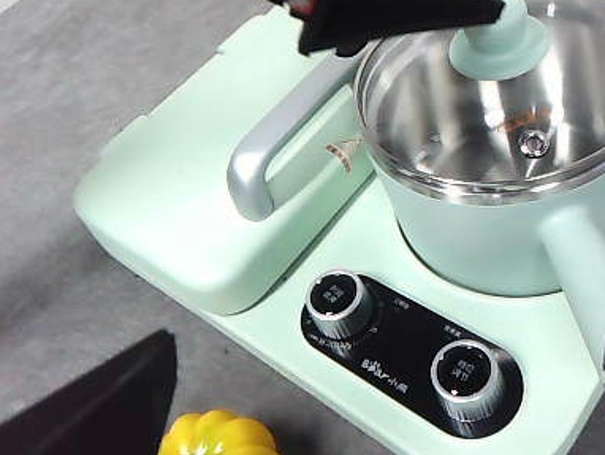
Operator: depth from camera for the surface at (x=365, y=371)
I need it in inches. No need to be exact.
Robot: 15in
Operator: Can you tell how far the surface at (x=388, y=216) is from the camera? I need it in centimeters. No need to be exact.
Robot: 44cm
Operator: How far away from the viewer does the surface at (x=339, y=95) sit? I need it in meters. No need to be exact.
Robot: 0.43m
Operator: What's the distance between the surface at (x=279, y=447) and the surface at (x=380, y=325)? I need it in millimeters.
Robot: 102mm
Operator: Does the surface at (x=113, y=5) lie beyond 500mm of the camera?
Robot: Yes
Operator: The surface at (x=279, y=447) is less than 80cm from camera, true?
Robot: Yes
